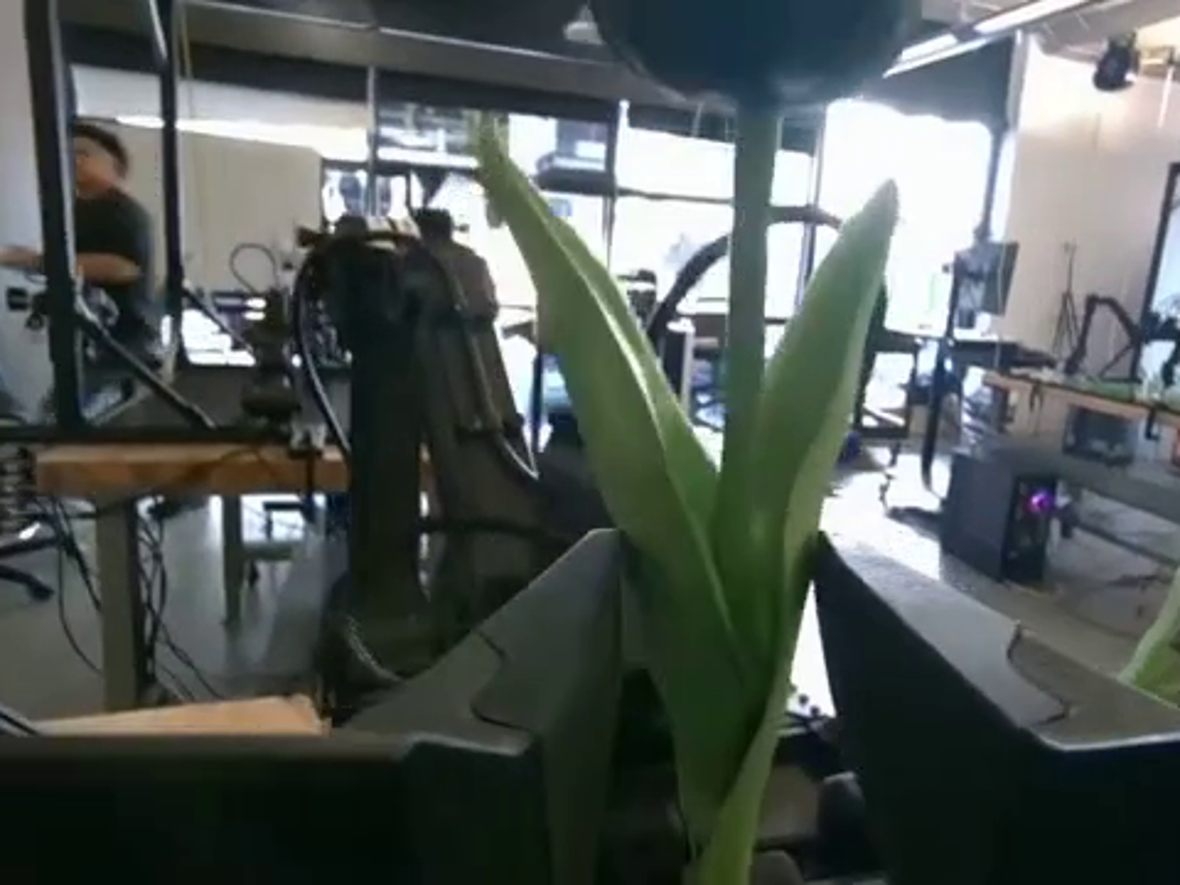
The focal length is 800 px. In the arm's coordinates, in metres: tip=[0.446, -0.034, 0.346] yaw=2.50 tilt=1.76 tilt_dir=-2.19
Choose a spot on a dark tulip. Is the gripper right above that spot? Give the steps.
Dark tulip: pixel (746, 45)
Spot straight below the gripper: (739, 570)
Offset right in the picture ≈ -0.005 m
Offset up in the picture ≈ -0.003 m
Picture right, in the arm's axes = (cos(yaw), sin(yaw)) = (cos(2.50), sin(2.50)) = (-0.801, 0.598)
Picture up, in the arm's axes = (-sin(yaw), cos(yaw)) = (-0.598, -0.801)
Move = offset right × picture right + offset up × picture up = -0.005 × (-0.801, 0.598) + (-0.003) × (-0.598, -0.801) = (0.006, -0.001) m
Target = tip + move = (0.446, -0.034) + (0.006, -0.001) = (0.452, -0.035) m
Length of the move = √(0.006² + (-0.001)²) = 0.006 m
Lined up (within 0.02 m)? 0.006 < 0.02, so yes
